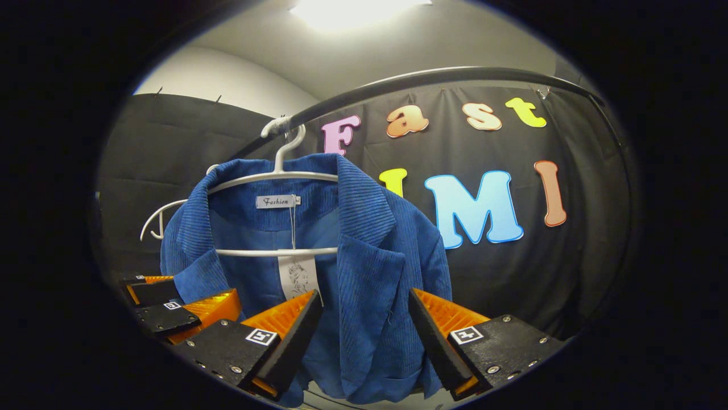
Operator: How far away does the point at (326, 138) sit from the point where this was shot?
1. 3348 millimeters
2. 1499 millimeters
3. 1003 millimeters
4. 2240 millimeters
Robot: 3
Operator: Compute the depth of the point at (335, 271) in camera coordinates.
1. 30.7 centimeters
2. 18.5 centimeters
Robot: 2
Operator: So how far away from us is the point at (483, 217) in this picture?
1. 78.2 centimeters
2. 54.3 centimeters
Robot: 2
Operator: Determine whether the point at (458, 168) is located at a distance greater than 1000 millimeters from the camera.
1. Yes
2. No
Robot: 2
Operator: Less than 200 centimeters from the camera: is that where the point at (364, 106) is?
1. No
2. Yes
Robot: 2
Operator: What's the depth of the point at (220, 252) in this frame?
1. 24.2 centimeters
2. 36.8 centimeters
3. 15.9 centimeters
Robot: 3
